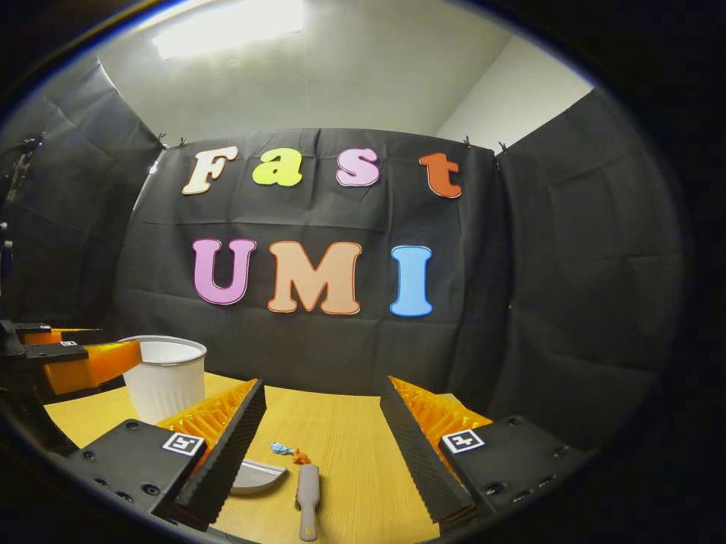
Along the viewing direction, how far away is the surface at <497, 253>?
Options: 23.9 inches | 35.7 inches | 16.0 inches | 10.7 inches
35.7 inches
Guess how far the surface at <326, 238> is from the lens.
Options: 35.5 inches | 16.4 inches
35.5 inches
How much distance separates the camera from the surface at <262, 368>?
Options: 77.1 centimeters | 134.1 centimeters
77.1 centimeters
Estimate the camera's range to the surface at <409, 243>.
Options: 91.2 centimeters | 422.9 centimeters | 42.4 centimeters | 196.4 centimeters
91.2 centimeters
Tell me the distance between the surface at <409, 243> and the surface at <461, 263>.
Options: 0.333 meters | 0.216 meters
0.216 meters
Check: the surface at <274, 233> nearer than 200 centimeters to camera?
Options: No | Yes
Yes
